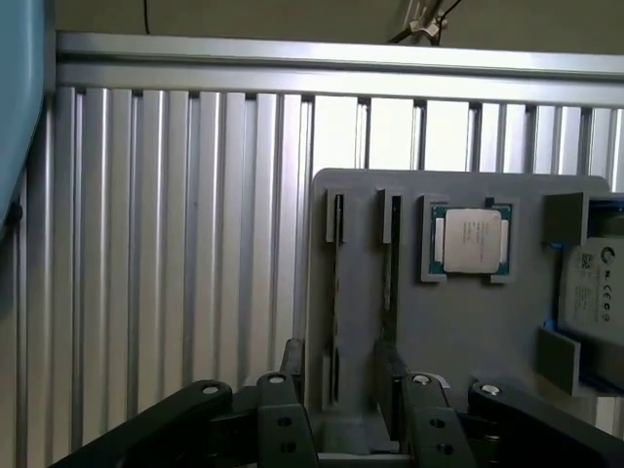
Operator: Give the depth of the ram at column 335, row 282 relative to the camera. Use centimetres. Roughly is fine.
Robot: 26 cm
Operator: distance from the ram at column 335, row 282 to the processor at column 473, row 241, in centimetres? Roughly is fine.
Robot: 9 cm
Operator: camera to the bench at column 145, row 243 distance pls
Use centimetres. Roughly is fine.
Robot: 27 cm
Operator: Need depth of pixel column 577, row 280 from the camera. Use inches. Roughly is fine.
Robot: 10 in
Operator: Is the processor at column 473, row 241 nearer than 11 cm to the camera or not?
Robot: no
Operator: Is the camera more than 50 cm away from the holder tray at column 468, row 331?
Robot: no
